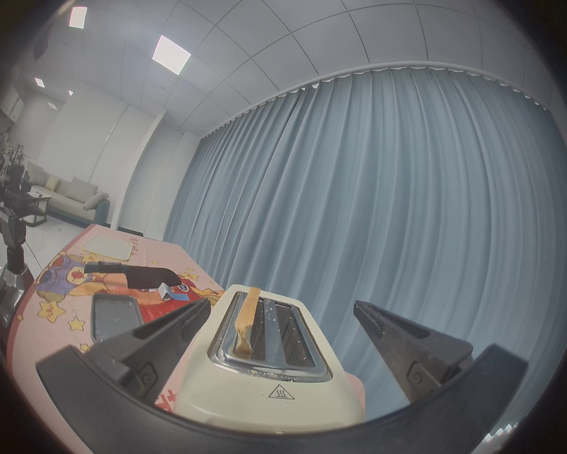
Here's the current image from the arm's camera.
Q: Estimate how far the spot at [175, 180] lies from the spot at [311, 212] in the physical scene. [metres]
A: Around 3.70 m.
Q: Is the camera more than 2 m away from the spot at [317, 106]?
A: No.
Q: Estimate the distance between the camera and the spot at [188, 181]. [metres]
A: 2.92 m.
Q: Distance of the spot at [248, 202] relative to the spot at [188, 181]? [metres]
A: approx 2.43 m
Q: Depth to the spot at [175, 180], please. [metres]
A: Somewhere near 3.18 m.
